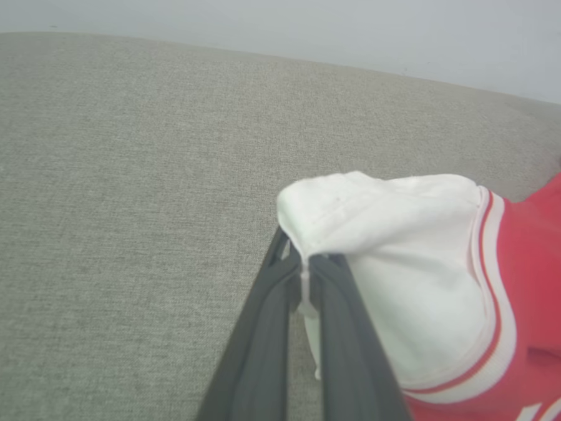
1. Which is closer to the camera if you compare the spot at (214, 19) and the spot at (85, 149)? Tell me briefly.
Looks like the spot at (85, 149).
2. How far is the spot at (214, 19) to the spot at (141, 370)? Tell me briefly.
Around 54.1 cm.
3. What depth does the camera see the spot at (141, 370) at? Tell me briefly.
Roughly 15.8 cm from the viewpoint.
